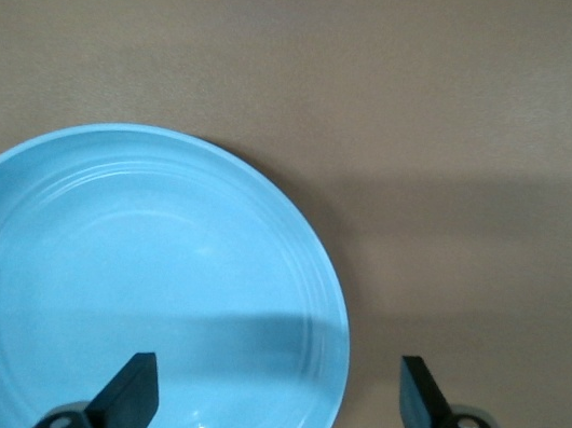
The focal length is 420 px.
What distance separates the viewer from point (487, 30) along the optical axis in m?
0.183

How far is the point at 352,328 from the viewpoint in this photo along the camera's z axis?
208mm

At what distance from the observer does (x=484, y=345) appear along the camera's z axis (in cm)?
20.3

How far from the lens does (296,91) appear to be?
0.193 m

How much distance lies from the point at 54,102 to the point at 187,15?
0.248ft

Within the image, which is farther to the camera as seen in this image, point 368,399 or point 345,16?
point 368,399

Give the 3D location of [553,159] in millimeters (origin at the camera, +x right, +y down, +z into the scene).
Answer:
(126, -26, 189)

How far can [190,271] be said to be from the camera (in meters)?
0.202

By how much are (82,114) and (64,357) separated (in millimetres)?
120

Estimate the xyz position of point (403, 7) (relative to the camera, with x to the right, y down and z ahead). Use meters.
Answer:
(0.053, -0.094, 0.185)

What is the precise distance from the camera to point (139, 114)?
0.200 metres

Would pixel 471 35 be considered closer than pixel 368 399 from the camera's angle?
Yes

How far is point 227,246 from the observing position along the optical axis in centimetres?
19.8

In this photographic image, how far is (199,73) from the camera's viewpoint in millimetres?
195

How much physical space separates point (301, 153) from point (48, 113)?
122 millimetres

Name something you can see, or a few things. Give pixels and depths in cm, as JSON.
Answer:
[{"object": "blue plate", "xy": [147, 289], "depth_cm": 20.5}]

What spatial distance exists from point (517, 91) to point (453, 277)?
0.093 m
